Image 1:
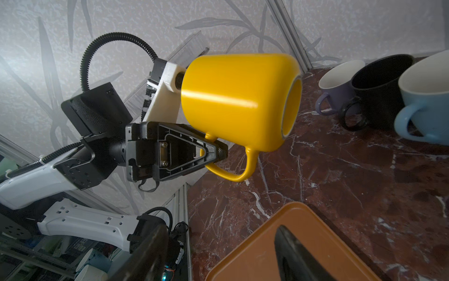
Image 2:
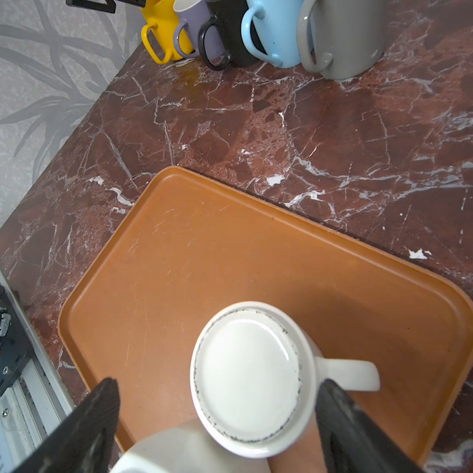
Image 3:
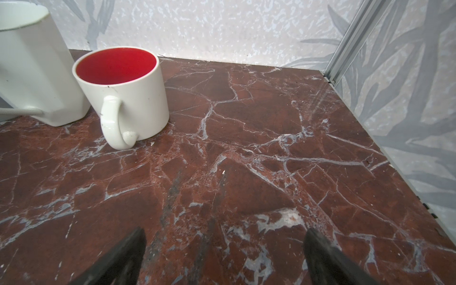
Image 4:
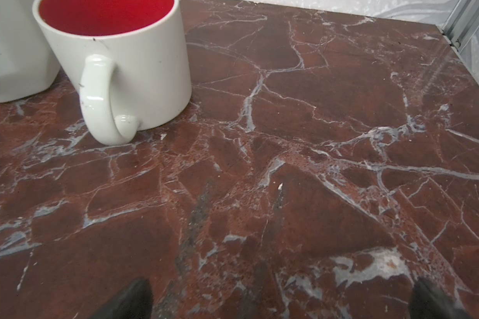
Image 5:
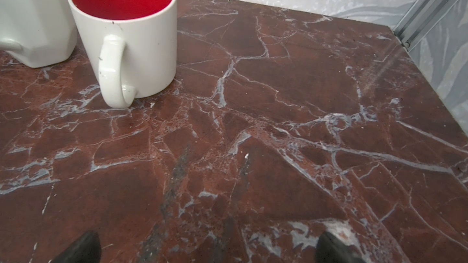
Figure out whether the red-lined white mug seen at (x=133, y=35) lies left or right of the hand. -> left
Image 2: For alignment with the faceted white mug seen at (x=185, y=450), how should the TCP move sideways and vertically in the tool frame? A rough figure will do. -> left: 1 centimeter and down: 8 centimeters
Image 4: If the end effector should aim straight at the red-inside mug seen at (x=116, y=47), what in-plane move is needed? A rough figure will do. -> left: 9 centimeters and up: 6 centimeters
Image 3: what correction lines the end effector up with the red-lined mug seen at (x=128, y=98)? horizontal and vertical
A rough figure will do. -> left: 9 centimeters and up: 5 centimeters
